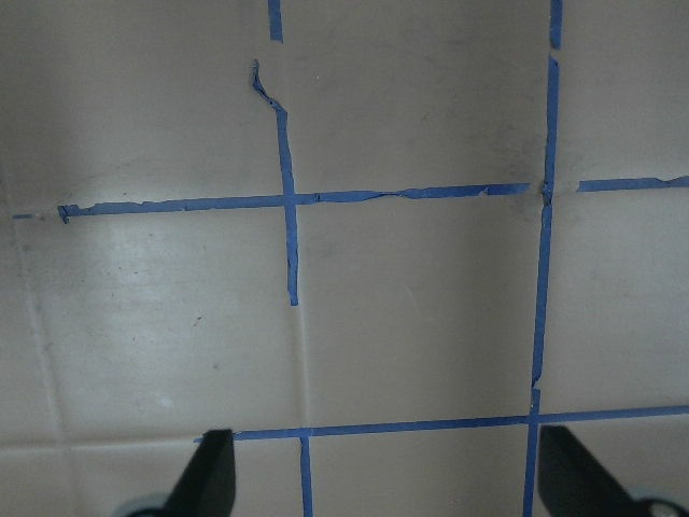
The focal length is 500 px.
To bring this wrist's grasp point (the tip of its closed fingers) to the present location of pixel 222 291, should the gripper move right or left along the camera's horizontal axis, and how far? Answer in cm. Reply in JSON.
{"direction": "left", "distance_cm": 13.3}

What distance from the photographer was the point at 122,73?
421 millimetres

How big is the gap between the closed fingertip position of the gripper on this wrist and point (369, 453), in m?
0.389

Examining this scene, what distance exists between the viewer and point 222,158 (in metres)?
0.441

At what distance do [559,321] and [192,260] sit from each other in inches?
14.14

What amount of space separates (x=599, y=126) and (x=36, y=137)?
497mm

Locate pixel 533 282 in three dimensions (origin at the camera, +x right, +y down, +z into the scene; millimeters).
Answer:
(176, 27, 479)

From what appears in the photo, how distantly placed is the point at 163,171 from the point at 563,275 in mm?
385

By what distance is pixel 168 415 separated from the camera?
1.645 feet

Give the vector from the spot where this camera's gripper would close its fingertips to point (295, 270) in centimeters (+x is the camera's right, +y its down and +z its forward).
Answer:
(-6.3, -4.5, 30.9)

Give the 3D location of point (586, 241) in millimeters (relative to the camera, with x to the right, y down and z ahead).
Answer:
(223, -13, 472)

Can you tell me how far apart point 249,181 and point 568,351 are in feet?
1.161

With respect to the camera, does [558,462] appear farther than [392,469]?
No

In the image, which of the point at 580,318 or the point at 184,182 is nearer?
the point at 184,182

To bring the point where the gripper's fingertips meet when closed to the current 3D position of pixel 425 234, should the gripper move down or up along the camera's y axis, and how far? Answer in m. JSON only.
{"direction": "up", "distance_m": 0.080}

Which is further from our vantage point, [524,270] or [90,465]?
[90,465]

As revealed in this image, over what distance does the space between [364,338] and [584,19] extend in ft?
1.132

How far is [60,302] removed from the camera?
0.468 meters

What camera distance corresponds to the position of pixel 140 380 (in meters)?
0.491

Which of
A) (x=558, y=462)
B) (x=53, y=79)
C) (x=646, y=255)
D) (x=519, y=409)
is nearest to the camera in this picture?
(x=558, y=462)

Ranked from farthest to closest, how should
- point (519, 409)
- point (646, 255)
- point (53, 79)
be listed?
point (519, 409), point (646, 255), point (53, 79)

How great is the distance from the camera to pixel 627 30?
0.427m

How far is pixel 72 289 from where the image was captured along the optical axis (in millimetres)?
466

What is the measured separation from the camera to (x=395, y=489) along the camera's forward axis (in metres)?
0.531

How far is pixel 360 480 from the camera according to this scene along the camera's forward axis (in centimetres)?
52.7

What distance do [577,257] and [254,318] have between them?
0.315 metres

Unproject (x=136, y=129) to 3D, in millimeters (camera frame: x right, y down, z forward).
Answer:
(-187, -109, 433)
